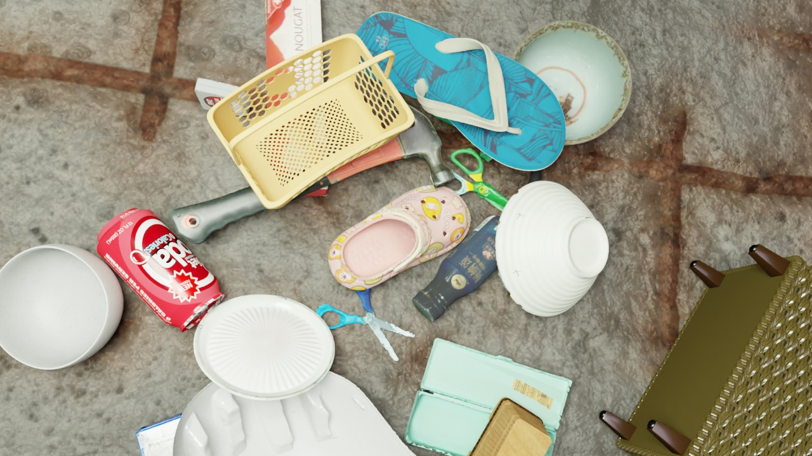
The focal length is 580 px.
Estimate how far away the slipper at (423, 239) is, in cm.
72.0
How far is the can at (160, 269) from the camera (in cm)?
67.0
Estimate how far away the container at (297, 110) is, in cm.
61.0
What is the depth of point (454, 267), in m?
0.712
